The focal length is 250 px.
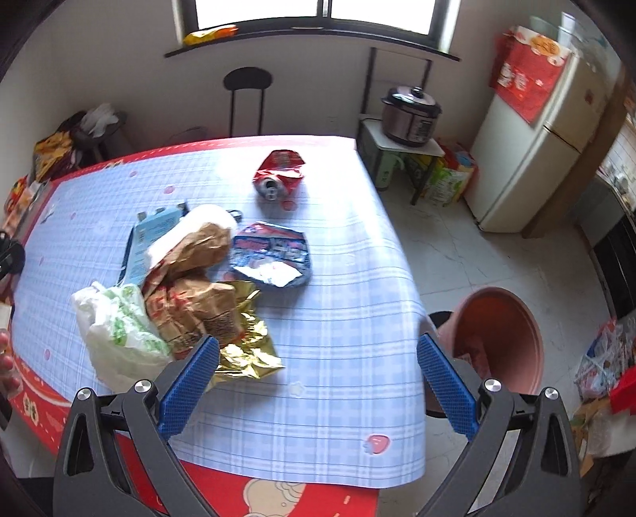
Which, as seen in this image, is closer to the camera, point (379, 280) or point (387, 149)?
point (379, 280)

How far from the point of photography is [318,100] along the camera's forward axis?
3.698 feet

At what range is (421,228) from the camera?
1.325 metres

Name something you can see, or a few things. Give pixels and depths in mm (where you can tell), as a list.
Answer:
- white fridge (529,139)
- blue wrapper (274,255): 331 mm
- rice cooker (412,115): 874 mm
- pink bin (497,338): 421 mm
- brown paper bag (191,290): 231 mm
- can (280,175): 371 mm

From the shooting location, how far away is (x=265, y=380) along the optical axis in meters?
0.267

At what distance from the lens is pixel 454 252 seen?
1256mm

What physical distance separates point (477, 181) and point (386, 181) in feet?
2.092

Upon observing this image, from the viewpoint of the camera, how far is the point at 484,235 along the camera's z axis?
133.9cm

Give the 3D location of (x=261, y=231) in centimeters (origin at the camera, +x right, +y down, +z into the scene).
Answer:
(-7.9, -4.7, 34.3)

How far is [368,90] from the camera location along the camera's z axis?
1081 mm

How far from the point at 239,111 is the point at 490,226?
1679 millimetres

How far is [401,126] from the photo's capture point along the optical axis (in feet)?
3.110

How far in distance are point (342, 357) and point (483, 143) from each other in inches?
62.99

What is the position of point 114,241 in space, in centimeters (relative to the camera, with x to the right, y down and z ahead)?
(-40.0, -4.5, 36.1)

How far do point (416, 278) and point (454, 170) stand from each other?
0.710m

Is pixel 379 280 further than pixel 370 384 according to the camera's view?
Yes

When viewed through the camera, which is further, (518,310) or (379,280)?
(518,310)

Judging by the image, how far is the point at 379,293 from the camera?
30.2cm
